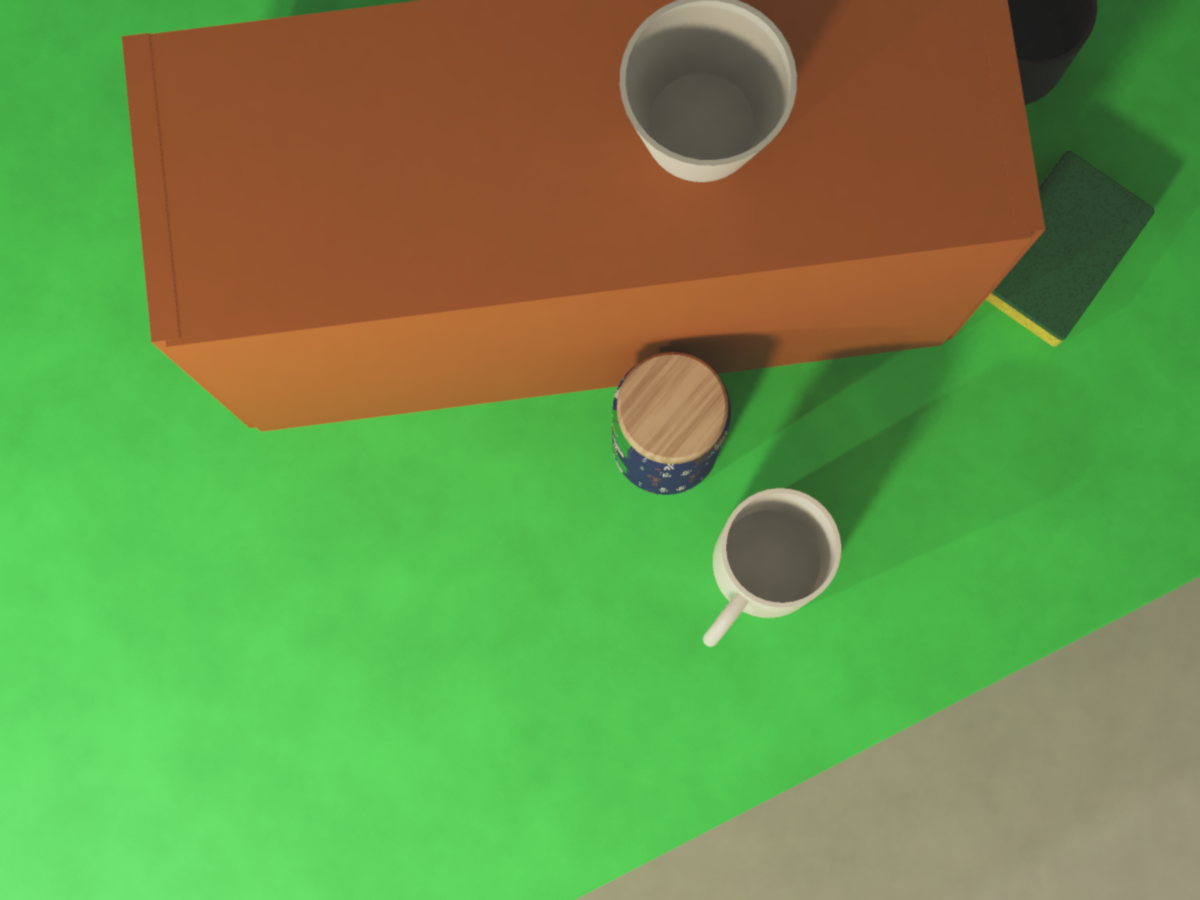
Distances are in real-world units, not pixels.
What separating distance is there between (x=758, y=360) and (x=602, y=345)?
0.527 ft

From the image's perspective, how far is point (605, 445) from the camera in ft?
4.529

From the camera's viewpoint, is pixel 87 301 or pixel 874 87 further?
pixel 87 301

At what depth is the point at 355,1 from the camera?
1428 mm

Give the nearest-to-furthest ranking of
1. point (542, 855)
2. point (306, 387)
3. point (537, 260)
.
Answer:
1. point (537, 260)
2. point (306, 387)
3. point (542, 855)

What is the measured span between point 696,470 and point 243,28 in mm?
395

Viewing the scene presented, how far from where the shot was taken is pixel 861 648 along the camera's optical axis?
136.0 cm

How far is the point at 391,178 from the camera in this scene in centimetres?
109.9

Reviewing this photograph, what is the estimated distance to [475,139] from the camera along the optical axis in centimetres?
110.2

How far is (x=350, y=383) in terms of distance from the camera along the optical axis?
125.3cm

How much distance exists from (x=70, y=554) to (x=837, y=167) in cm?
60.9

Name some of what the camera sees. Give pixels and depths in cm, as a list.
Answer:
- cup (707, 86): 110.1 cm
- mug (773, 557): 136.5 cm

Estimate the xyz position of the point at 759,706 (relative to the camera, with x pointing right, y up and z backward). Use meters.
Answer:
(0.108, -0.174, -1.354)

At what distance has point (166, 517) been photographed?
1.374 meters

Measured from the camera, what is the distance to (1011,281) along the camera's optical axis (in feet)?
4.489

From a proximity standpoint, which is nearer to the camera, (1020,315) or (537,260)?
(537,260)

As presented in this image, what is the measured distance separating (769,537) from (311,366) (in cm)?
35.7

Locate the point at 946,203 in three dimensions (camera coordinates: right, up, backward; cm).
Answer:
(19.0, 13.5, -109.5)
